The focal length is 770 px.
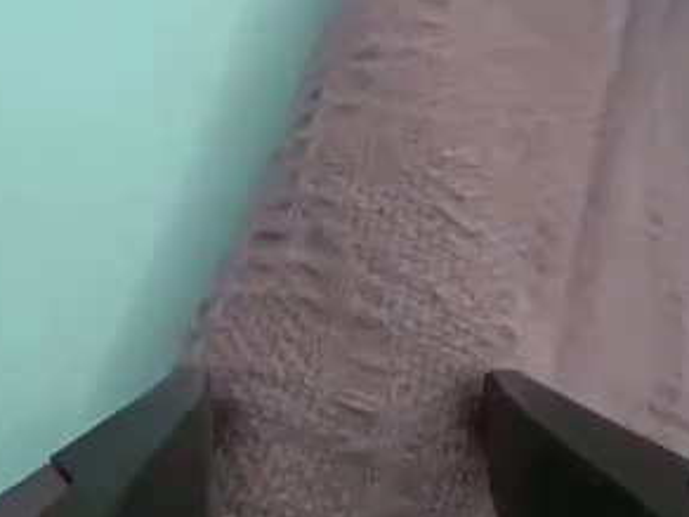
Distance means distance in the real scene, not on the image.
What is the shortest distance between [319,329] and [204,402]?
28mm

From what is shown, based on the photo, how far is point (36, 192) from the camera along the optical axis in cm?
14.3

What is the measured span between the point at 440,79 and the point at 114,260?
0.070 metres

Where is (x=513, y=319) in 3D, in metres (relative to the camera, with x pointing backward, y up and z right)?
(-0.128, -0.010, 0.027)

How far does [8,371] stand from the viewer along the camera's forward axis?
13.0 cm

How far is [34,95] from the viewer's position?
0.150 meters

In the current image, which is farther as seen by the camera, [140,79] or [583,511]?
[140,79]

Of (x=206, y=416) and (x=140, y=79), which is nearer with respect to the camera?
(x=206, y=416)

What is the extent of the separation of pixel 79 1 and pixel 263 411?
0.343 ft

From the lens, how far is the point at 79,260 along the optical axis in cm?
14.2

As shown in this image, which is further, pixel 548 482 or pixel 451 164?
pixel 451 164

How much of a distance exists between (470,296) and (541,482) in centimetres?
4.3

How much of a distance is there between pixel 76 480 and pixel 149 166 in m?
0.097

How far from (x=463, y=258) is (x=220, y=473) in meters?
0.052

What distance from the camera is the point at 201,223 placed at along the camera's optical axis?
156 mm

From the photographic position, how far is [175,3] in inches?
6.79

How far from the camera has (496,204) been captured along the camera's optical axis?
0.440 feet

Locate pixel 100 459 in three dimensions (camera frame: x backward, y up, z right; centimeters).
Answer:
(-7.3, -2.0, -2.4)

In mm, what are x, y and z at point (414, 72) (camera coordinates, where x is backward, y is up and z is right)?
(-137, 33, 12)

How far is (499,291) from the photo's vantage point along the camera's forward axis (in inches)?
5.05

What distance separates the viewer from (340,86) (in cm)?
13.3
